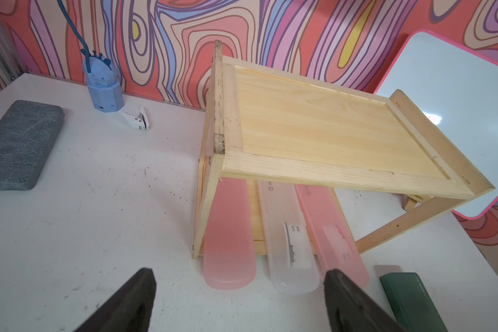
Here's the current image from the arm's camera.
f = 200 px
Prompt: Could the gripper sweep through the whole right half of the photo and hit the part of the dark green case at (411, 298)?
Response: yes

Prompt: Pushing it away from the image centre, which direction does the dark green case at (411, 298) go: right or left?
Response: right

